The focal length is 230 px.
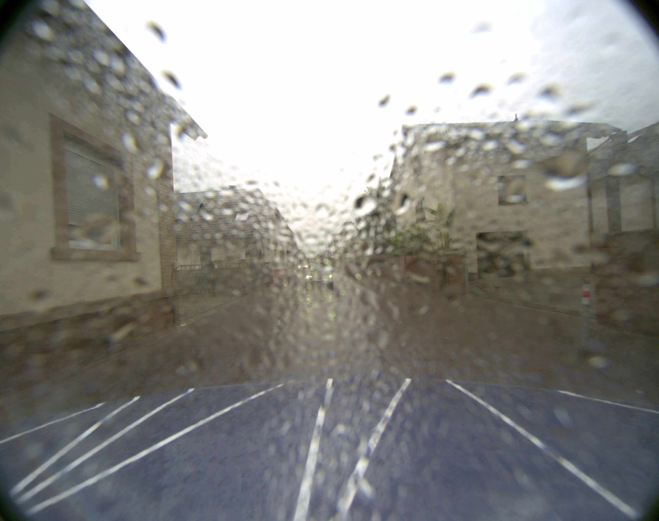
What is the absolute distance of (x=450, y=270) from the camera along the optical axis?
943cm

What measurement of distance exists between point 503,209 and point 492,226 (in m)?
0.91

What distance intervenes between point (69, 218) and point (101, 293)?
1.26 meters

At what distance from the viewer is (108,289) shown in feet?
13.3

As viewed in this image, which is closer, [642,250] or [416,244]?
[642,250]

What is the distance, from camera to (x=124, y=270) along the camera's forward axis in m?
4.37

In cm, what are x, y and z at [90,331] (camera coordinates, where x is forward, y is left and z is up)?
(367, 381, -108)

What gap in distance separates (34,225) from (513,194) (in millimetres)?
15069

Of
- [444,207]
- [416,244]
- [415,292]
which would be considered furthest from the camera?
[416,244]

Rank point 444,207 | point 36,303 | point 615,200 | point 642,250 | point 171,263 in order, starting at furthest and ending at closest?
1. point 615,200
2. point 444,207
3. point 171,263
4. point 642,250
5. point 36,303

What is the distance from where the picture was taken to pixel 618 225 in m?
15.1

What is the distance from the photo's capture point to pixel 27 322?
292 centimetres

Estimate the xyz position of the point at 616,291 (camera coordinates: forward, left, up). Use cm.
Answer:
(404, -499, -49)

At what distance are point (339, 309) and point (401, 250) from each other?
721 cm

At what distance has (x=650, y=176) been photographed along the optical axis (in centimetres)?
1377

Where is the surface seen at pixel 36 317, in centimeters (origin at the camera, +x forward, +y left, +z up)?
(301, 383, -70)

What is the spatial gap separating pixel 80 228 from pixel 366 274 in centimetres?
2170

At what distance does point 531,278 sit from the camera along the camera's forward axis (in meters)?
10.6

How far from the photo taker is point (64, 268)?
3329 millimetres

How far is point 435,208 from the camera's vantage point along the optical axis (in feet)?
40.1

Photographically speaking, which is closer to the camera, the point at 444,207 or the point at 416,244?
the point at 444,207

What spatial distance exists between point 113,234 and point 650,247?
9094 millimetres

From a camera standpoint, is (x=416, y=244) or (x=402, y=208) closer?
(x=416, y=244)
